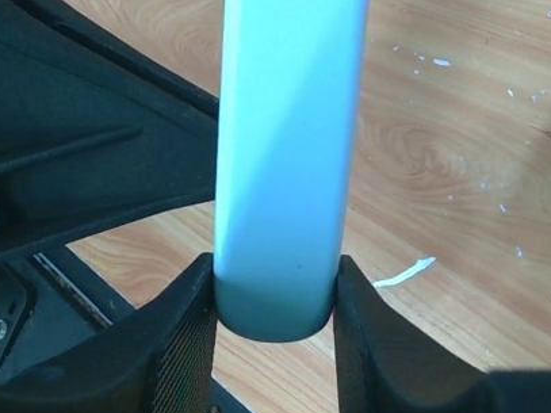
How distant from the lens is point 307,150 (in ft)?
0.379

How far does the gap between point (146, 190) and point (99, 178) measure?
0.50 inches

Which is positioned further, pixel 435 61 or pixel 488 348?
pixel 435 61

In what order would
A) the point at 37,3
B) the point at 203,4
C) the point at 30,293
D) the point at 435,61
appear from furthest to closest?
1. the point at 30,293
2. the point at 203,4
3. the point at 435,61
4. the point at 37,3

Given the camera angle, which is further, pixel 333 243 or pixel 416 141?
pixel 416 141

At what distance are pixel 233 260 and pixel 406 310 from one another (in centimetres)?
18.0

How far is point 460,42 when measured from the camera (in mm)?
283

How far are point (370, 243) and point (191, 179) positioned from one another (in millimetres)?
158

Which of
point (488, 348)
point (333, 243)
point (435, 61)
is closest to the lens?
point (333, 243)

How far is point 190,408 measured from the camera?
0.362 feet

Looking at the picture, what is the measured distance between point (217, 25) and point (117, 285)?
17.9cm

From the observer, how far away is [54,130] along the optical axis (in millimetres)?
150

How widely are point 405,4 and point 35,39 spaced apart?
217 millimetres

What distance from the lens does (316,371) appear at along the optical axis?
0.998 feet

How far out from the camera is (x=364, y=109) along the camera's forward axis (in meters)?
0.306

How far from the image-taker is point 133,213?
0.159m

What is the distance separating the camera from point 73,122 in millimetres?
149

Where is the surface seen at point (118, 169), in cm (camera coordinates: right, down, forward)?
(-4.1, -1.0, 15.6)

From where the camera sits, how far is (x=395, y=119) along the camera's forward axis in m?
0.296

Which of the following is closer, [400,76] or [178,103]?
[178,103]

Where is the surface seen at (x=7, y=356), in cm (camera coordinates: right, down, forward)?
(-19.2, 10.7, 42.8)

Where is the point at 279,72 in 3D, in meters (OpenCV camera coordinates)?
(0.001, -0.026, 0.111)

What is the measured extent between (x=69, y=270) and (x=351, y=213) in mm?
220
